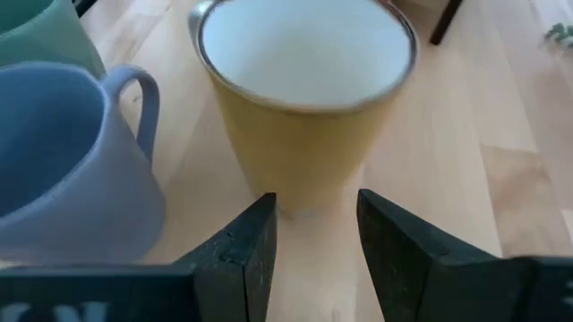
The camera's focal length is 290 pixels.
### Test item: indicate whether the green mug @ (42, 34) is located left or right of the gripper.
Left, as far as I can tell.

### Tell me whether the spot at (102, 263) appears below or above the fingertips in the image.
The spot at (102, 263) appears below the fingertips in the image.

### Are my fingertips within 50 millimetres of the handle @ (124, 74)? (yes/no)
no

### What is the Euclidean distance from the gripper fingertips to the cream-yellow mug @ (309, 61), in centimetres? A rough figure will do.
Distance is 6 centimetres.

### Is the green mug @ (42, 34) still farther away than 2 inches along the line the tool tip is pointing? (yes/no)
yes

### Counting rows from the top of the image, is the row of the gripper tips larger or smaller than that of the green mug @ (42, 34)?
The row number is larger for the gripper tips.

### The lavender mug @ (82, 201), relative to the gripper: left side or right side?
Left!

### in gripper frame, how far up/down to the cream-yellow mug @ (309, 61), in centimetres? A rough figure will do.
You'd move 5 centimetres up.

